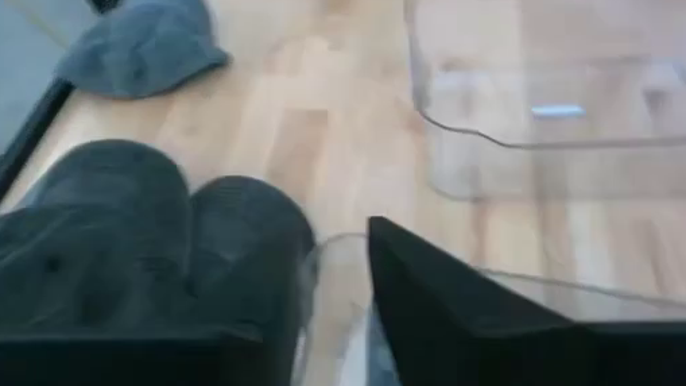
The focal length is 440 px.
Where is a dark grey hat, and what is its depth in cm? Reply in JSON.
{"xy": [147, 47], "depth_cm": 51.0}
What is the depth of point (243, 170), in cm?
43.8
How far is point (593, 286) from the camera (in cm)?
30.9
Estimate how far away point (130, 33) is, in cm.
51.8
